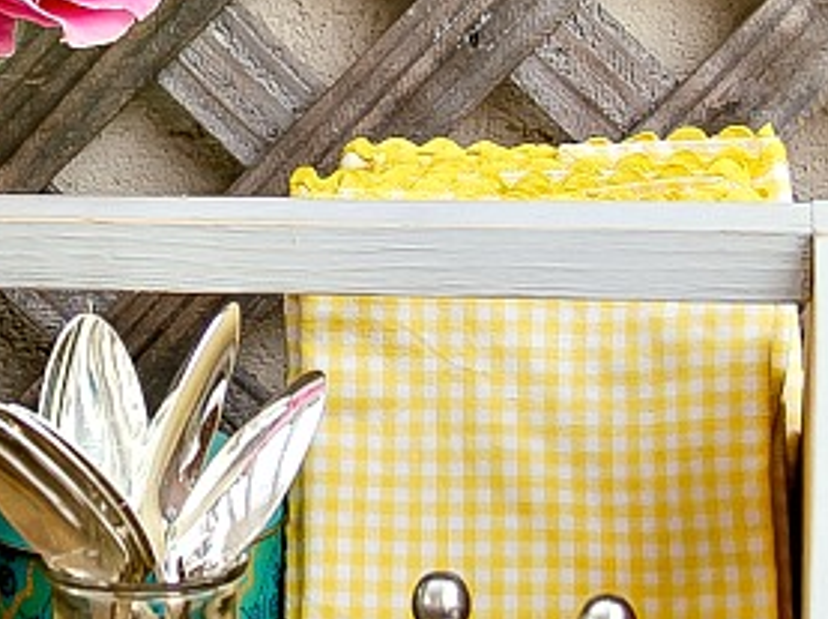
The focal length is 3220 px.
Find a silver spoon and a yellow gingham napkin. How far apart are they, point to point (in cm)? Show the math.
Silver spoon: at (186, 426), depth ≈ 110.1 cm
Yellow gingham napkin: at (551, 426), depth ≈ 120.4 cm
Gap in the image plane ≈ 13.9 cm
Depth gap = 120.4 - 110.1 = 10.3 cm
Total distance = √(gap in the image plane² + depth gap²) = √(13.9² + 10.3²) = 17.3 cm
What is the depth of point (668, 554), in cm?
118.3
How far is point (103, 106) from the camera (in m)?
1.421
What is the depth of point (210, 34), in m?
1.415
